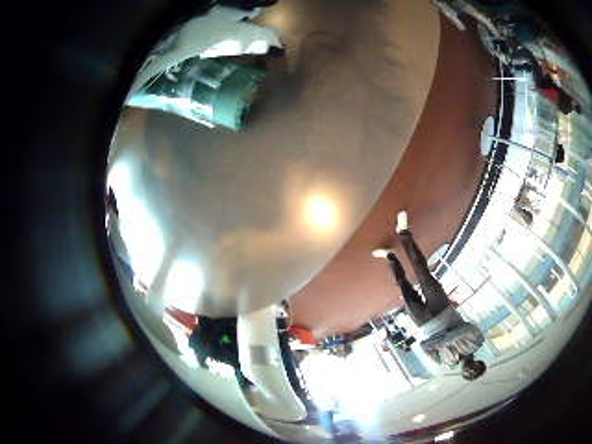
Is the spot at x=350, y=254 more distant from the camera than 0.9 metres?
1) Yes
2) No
1) Yes
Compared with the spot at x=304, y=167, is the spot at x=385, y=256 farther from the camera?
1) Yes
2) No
1) Yes
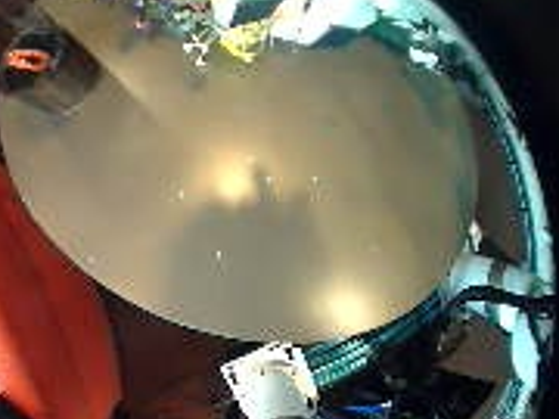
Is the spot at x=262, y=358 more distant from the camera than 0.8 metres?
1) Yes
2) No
2) No
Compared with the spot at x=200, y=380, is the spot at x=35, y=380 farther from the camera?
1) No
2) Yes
1) No
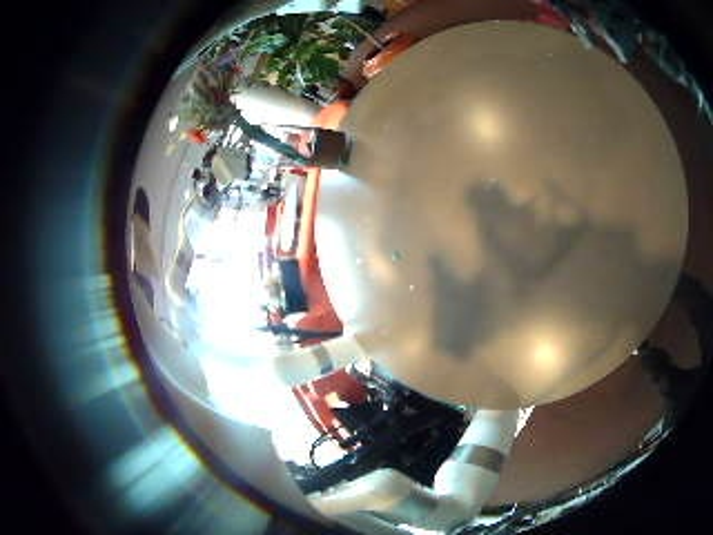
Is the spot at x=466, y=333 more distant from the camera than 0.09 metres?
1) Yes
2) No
1) Yes
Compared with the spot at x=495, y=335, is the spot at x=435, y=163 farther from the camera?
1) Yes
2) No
1) Yes
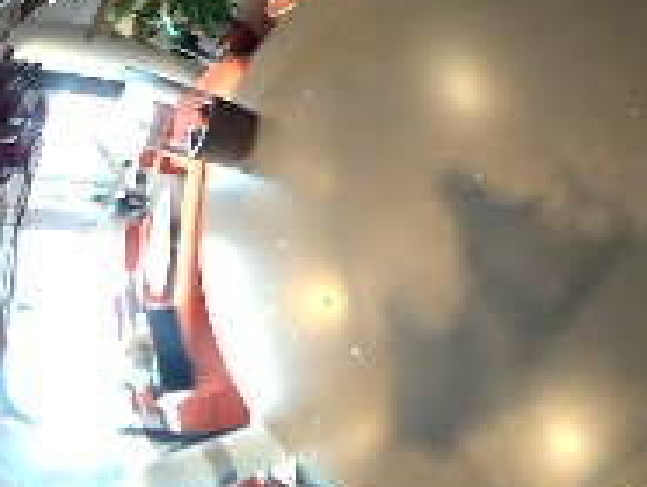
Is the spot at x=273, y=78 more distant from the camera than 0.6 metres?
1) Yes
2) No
2) No
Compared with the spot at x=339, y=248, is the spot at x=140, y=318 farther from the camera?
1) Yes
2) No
1) Yes
